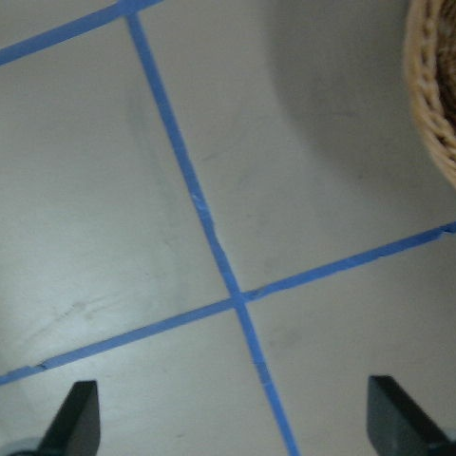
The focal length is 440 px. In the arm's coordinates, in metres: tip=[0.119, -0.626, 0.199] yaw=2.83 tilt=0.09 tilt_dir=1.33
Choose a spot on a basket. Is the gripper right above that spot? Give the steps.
Basket: pixel (452, 43)
Going straight down, the gripper lands at: (211, 250)
Error right in the image ≈ 0.170 m
Error up in the image ≈ 0.149 m
Image right, in the arm's axes = (cos(yaw), sin(yaw)) = (cos(2.83), sin(2.83)) = (-0.952, 0.307)
Image up, in the arm's axes = (-sin(yaw), cos(yaw)) = (-0.307, -0.952)
Move = error right × image right + error up × image up = 0.170 × (-0.952, 0.307) + 0.149 × (-0.307, -0.952) = (-0.208, -0.090) m
Goal = tip + move = (0.119, -0.626) + (-0.208, -0.090) = (-0.089, -0.716) m
Distance to move = √((-0.208)² + (-0.090)²) = 0.227 m
Lined up (within 0.02 m)? 0.227 ≥ 0.02, so no
